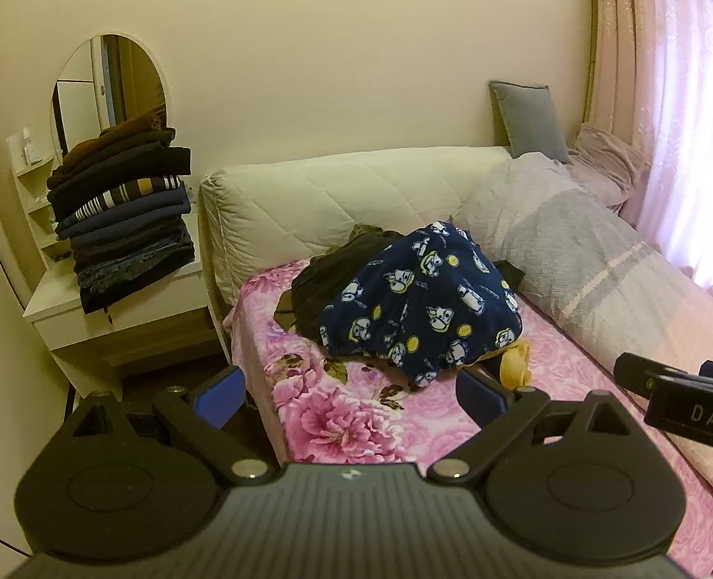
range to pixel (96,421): 7.1 centimeters
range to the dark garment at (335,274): 81.0 centimeters
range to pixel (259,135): 101.8 centimeters
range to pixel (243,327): 92.9 centimeters
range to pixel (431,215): 123.2 centimeters
